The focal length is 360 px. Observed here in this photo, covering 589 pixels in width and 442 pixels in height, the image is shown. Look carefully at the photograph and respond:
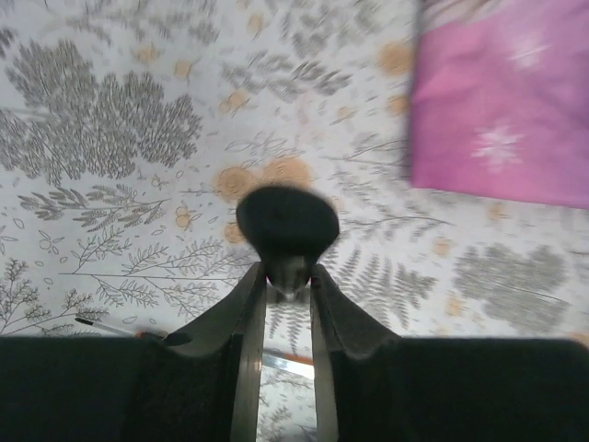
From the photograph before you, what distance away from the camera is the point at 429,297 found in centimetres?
32.7

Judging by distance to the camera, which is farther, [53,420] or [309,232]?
[309,232]

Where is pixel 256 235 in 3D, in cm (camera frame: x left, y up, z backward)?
(1.5, -0.3, -13.2)

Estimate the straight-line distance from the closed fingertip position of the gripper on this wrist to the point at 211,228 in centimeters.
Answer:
15.9

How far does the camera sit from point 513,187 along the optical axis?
0.973 feet

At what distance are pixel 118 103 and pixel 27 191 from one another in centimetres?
9.6

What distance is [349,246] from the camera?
31.1 centimetres

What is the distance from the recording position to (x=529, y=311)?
344mm

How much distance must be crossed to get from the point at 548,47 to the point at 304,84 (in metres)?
0.213

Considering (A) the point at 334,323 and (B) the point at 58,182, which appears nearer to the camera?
(A) the point at 334,323

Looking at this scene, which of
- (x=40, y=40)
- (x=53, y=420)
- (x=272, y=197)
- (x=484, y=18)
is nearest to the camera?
(x=53, y=420)

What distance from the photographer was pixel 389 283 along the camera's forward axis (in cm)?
32.0

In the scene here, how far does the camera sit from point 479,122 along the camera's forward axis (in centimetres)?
28.6

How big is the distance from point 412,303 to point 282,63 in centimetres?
23.7

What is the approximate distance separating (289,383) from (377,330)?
26.1 cm

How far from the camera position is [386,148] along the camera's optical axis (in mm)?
307

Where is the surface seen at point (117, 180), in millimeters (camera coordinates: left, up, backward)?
(141, 35, -279)

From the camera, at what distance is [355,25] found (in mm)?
294

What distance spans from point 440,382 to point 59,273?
0.319 m

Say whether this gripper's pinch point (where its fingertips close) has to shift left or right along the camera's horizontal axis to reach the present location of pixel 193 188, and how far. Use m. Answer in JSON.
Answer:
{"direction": "left", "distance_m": 0.079}

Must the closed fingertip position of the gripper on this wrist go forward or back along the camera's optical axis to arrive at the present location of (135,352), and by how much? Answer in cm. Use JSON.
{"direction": "back", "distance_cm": 11.6}

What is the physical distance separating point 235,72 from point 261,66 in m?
0.022

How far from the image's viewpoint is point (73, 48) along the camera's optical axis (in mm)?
265

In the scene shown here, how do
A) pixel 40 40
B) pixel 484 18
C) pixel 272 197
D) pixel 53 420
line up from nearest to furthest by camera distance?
1. pixel 53 420
2. pixel 272 197
3. pixel 40 40
4. pixel 484 18

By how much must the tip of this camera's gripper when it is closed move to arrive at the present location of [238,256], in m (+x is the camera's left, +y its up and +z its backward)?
(0.045, -0.007, -0.149)

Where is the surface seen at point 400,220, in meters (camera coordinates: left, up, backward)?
(-0.091, 0.005, -0.316)

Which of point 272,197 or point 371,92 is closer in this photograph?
point 272,197
